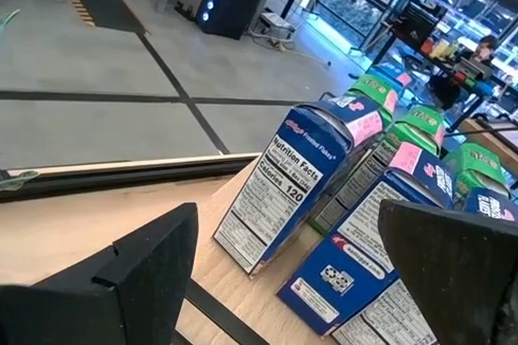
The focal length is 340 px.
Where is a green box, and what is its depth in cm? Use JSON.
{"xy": [416, 129], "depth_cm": 24.9}
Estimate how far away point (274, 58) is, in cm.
287.0
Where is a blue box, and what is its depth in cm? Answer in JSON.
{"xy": [487, 202], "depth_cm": 19.8}
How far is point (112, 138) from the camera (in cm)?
143.4
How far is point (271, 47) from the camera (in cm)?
307.8
